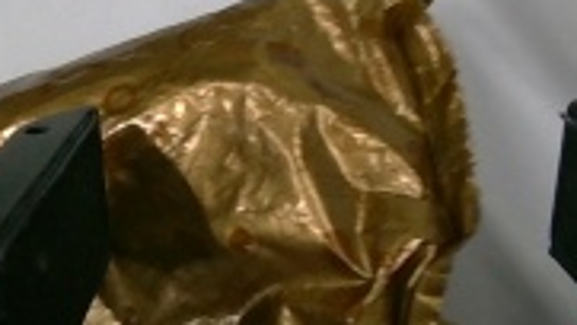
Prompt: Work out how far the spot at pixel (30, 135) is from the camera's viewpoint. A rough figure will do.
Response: 8 cm

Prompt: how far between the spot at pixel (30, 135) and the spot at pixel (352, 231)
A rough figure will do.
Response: 4 cm

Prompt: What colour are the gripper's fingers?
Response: Black, or very dark

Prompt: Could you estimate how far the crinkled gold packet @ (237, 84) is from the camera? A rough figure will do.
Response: 10 cm

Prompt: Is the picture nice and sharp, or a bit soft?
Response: It's a bit soft and grainy, with fine details looking slightly blurred.

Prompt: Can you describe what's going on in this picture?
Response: A crumpled, shiny gold wrapper or packet fills much of the view, with creases catching the light and a jagged edge on its right side. Dark gripper fingers show at the left and right edges, and the background is a plain pale grey surface.

